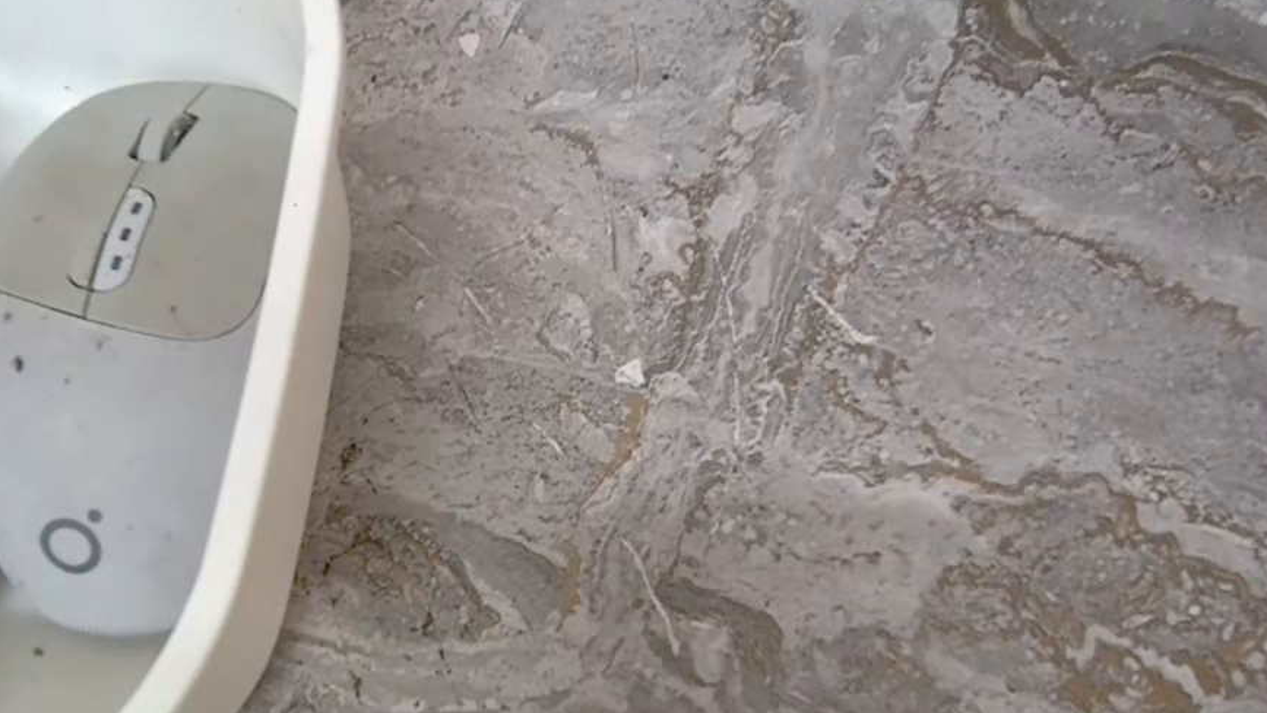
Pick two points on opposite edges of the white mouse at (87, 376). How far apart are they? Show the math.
Physical size ≈ 10.0 cm
Edge pixels: (38, 606), (151, 84)
Size in pixels = √((151 - 38)² + (606 - 84)²) = 534 px
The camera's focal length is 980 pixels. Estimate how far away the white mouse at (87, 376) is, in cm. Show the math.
Depth = focal length × physical size / size in pixels = 980 × 10.0 / 534 = 18.4 cm
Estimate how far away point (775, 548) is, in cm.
19.6
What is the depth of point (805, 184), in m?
0.217
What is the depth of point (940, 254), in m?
0.211
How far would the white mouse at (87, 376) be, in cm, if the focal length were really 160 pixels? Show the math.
Depth = focal length × physical size / size in pixels = 160 × 10.0 / 534 = 3.0 cm
